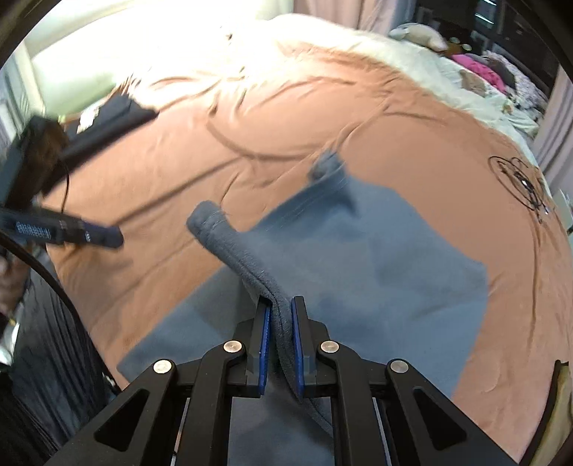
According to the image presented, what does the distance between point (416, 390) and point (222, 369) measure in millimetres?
67

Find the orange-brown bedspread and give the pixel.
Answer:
[246, 142]

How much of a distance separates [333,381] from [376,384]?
1.6cm

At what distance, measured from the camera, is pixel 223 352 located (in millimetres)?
78

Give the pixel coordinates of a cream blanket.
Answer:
[414, 56]

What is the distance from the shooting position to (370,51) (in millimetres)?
678

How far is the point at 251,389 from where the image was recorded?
66 mm

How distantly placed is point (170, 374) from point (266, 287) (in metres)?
0.064

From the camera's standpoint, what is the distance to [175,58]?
0.606 m

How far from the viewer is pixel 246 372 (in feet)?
0.236

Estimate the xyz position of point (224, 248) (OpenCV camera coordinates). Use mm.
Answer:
(-34, 8, 125)

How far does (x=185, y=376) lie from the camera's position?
0.218ft

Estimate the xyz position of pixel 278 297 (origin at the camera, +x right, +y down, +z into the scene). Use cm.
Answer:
(-0.4, 3.2, 11.4)

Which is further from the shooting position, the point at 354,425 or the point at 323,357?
the point at 323,357

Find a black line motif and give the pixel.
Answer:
(522, 183)

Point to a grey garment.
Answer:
(377, 261)

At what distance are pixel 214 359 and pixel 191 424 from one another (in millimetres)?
31

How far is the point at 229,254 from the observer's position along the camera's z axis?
124 millimetres
